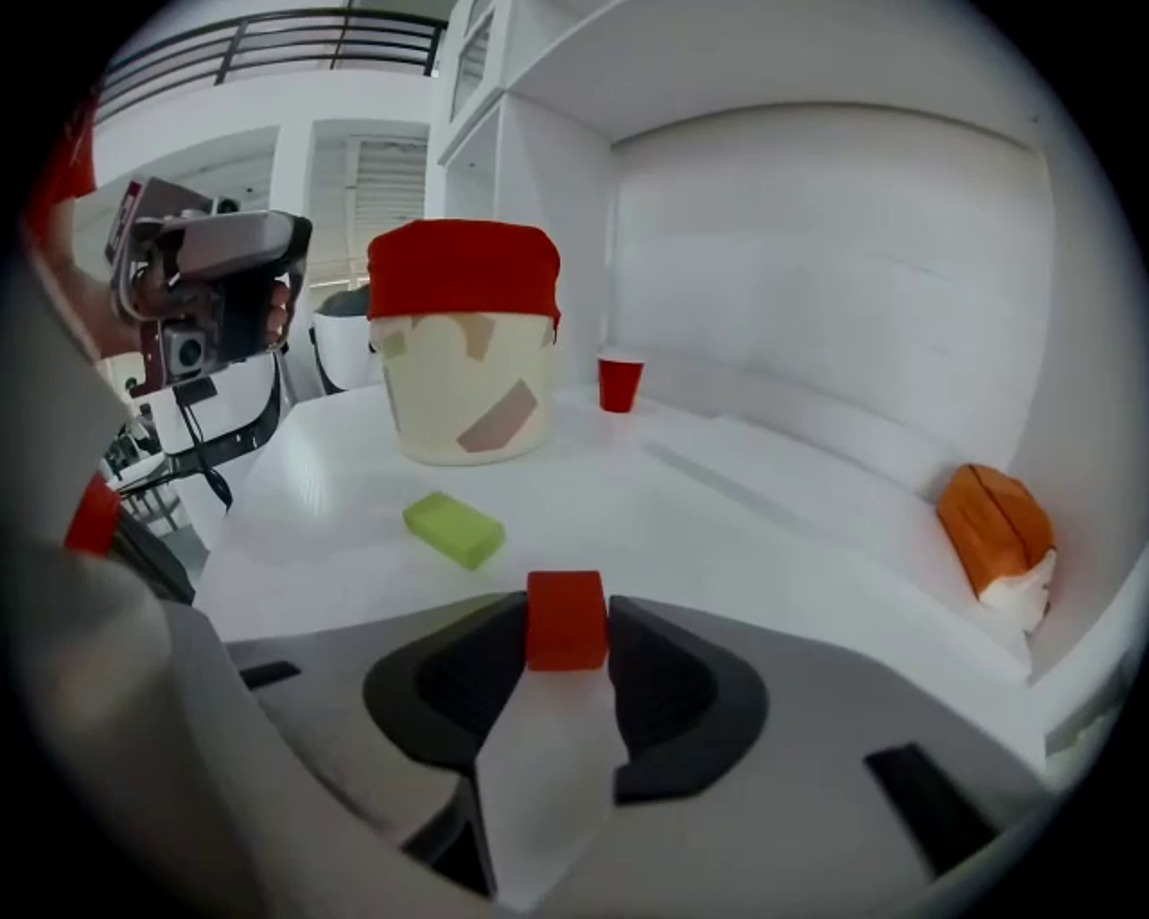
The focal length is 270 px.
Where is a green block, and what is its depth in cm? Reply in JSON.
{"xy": [451, 528], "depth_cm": 14.6}
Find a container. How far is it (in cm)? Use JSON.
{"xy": [464, 270], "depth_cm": 16.6}
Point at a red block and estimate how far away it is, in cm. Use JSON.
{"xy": [564, 620], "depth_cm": 9.5}
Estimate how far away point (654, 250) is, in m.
0.367
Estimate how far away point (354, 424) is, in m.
0.313
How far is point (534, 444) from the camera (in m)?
0.259
